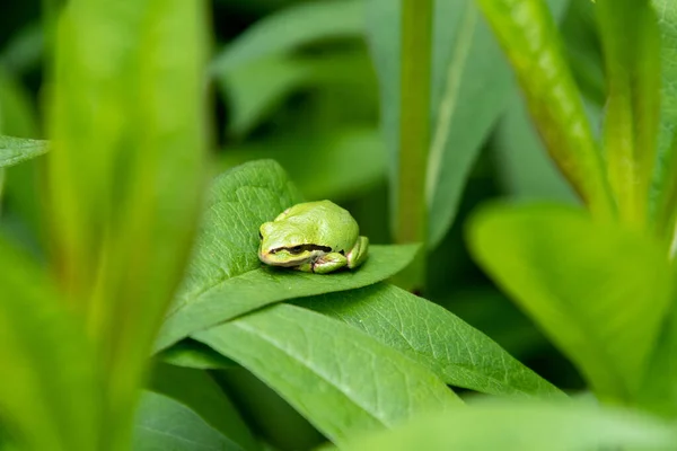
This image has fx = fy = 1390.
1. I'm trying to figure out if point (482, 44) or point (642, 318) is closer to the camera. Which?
point (642, 318)
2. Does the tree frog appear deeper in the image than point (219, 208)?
yes
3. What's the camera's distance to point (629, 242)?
approx. 0.245m
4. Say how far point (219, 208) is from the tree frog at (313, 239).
approx. 0.099m
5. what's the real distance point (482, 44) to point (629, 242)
approx. 0.234m
